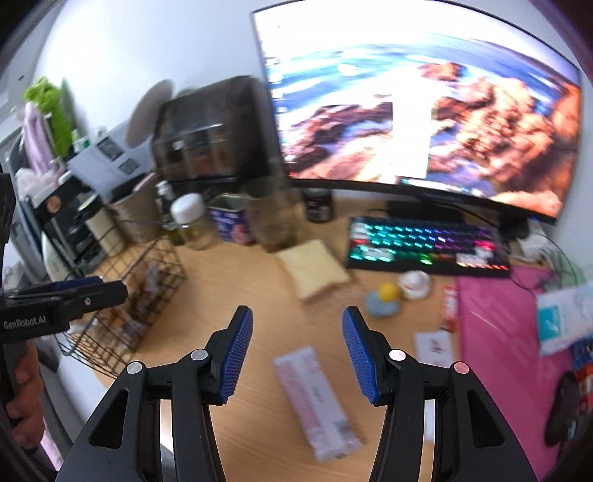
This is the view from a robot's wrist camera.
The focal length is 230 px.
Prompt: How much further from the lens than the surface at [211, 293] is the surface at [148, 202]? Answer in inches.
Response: Compared with the surface at [211, 293], the surface at [148, 202] is farther from the lens by 4.7 inches.

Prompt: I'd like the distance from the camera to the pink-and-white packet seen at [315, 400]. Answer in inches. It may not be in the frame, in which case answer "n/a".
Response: The pink-and-white packet seen at [315, 400] sits 8.6 inches from the camera.

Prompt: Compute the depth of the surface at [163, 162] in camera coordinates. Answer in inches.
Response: The surface at [163, 162] has a depth from the camera of 18.5 inches.

